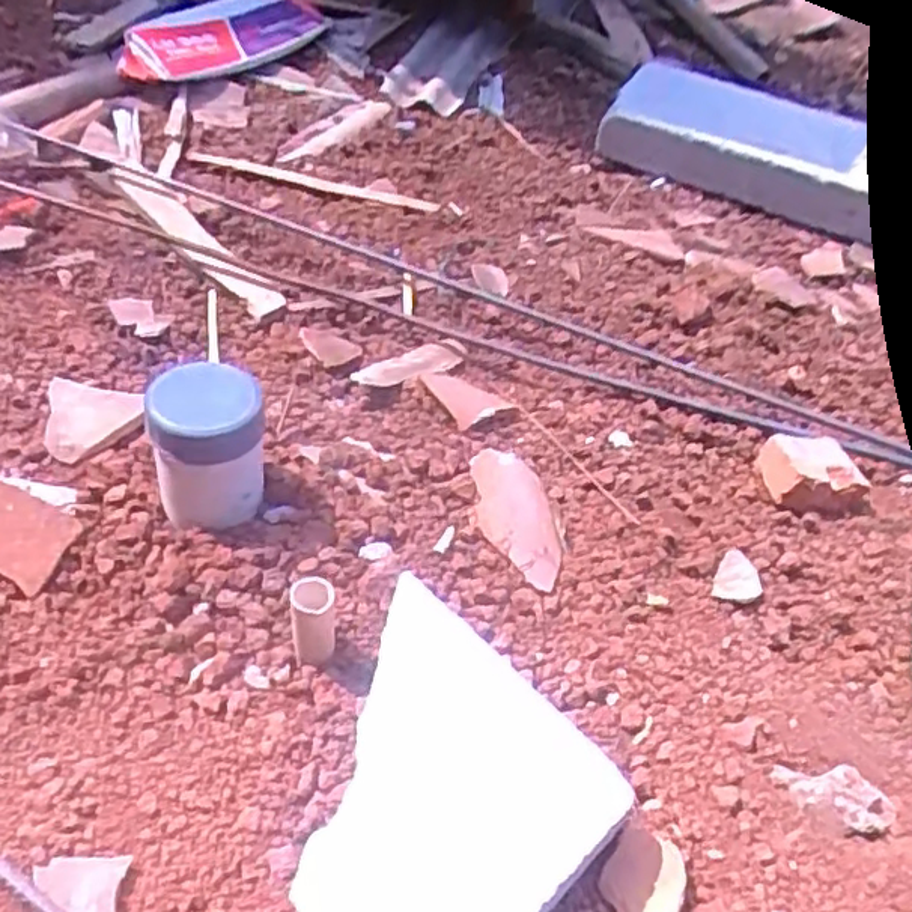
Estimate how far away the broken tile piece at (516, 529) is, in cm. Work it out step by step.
Edge pixels: (485, 448), (547, 593)
Actual size ≈ 14.3 cm
Size in the image = sqrt((547 - 485)^2 + (593 - 448)^2) = 158 px
Focal length ≈ 850 px
Depth = focal length * actual size / size in the image = 850 * 14.3 / 158 = 76.9 cm
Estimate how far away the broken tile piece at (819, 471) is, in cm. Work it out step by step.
Edge pixels: (756, 470), (866, 477)
Actual size ≈ 10.7 cm
Size in the image = sqrt((866 - 756)^2 + (477 - 470)^2) = 110 px
Depth = focal length * actual size / size in the image = 850 * 10.7 / 110 = 82.7 cm
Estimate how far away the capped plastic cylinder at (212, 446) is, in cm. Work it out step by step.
Edge pixels: (204, 362), (204, 529)
Actual size ≈ 14.1 cm
Size in the image = 529 - 362 = 167 px
Depth = focal length * actual size / size in the image = 850 * 14.1 / 167 = 71.8 cm
